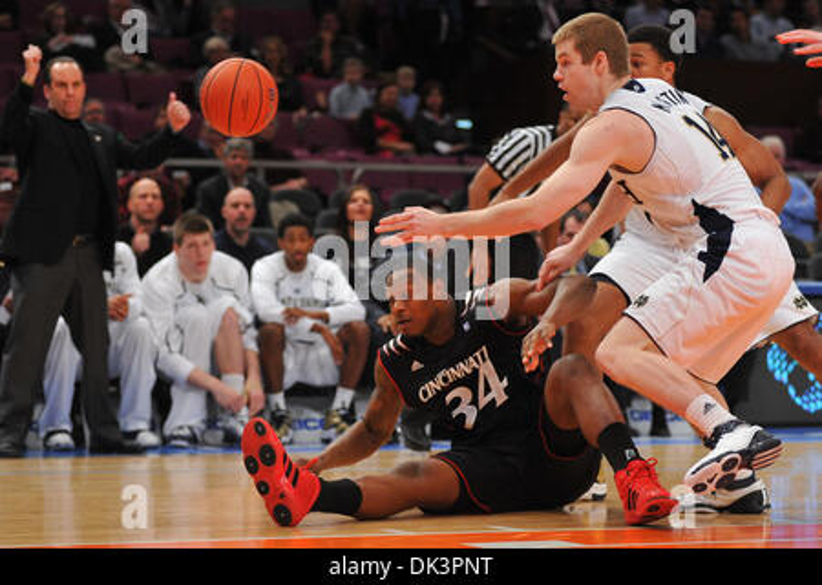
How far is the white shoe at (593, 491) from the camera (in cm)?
511.7
